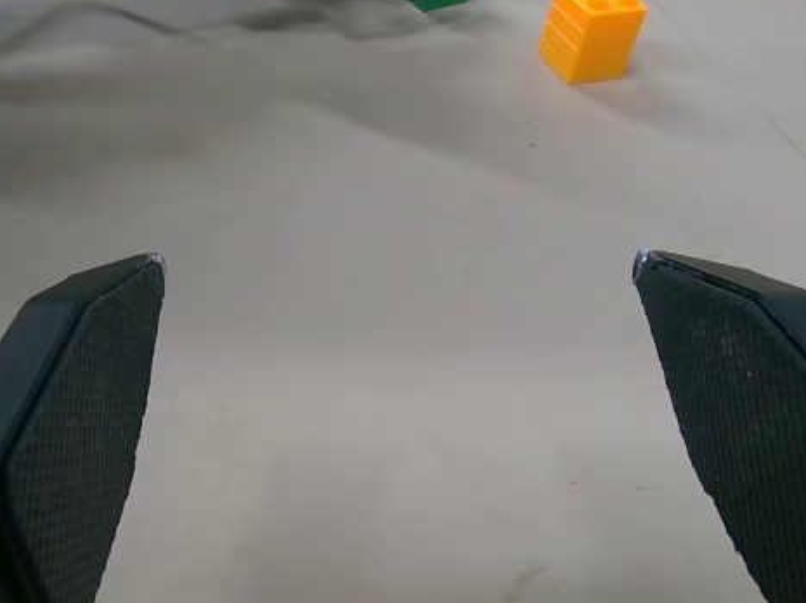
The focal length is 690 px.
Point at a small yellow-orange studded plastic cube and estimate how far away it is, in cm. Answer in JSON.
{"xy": [597, 14], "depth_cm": 31.4}
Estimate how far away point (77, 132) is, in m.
0.274
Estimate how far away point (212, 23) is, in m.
0.338
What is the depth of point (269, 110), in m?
0.294
